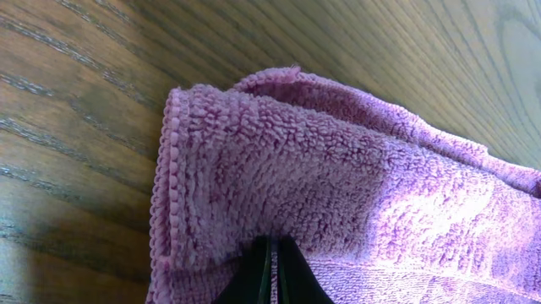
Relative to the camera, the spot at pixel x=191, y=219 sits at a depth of 7.7 centimeters.
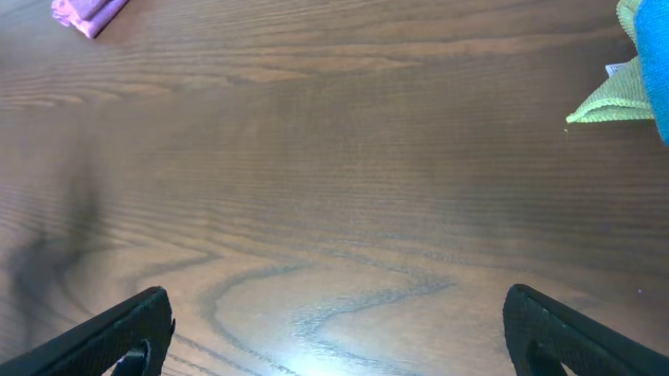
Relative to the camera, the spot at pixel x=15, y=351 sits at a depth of 35.3 centimeters.
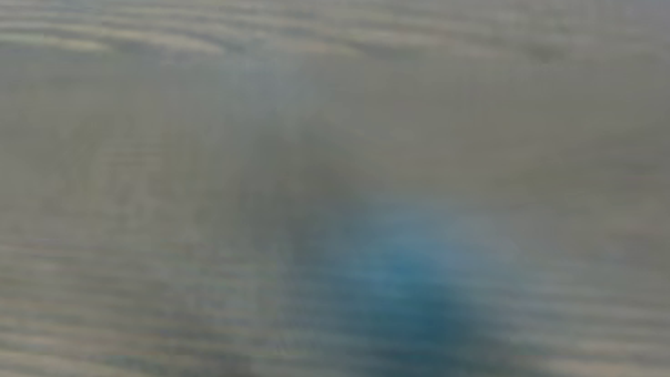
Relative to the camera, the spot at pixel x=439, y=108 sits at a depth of 29.7 centimeters.
